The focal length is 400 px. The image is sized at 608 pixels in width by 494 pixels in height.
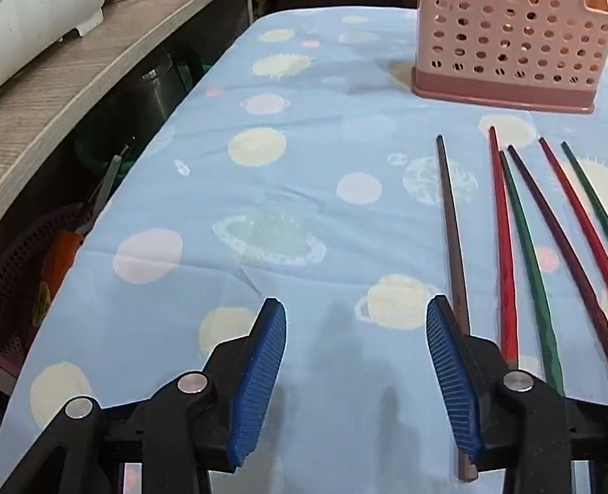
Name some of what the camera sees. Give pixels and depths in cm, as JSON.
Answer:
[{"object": "spotted blue tablecloth", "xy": [300, 196], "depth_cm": 26.0}, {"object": "pink perforated utensil holder", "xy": [508, 32], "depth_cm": 25.8}]

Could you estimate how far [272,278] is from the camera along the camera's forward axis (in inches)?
8.76

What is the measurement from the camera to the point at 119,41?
1.066ft

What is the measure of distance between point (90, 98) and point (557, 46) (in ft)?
1.27

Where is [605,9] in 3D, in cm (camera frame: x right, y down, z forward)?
(26.9, -21.0, 23.6)

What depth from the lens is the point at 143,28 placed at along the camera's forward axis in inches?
13.39

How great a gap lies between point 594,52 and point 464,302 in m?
0.26

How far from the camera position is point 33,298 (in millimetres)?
411

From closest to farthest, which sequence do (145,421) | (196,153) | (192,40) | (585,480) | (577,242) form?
(145,421)
(585,480)
(577,242)
(196,153)
(192,40)

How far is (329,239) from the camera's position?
0.773 ft

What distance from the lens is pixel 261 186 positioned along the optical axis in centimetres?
26.9

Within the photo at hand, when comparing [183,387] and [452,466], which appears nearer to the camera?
[183,387]

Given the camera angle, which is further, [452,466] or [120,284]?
[120,284]

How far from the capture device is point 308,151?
0.29 meters

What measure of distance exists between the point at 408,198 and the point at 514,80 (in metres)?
0.16

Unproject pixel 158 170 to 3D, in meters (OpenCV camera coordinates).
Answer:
(-0.113, -0.056, 0.292)

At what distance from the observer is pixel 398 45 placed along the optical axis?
40.0 cm

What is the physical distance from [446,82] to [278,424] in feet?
0.98
